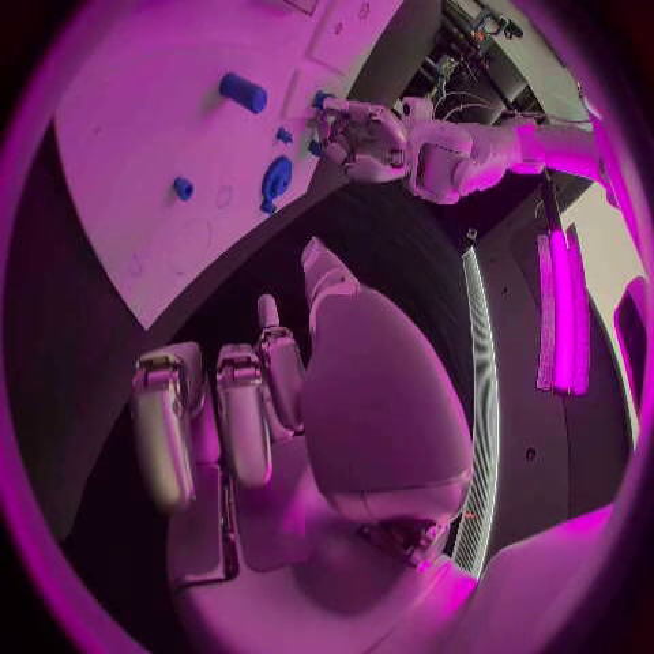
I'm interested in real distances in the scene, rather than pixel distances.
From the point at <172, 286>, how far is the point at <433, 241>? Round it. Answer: 2.1 m
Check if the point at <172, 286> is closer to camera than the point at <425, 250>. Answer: yes
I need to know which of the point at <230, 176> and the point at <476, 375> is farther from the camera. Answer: the point at <476, 375>
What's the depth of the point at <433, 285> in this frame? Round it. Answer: 1.3 m
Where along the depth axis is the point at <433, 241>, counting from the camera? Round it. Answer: 1.6 m
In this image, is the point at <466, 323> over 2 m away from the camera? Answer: no
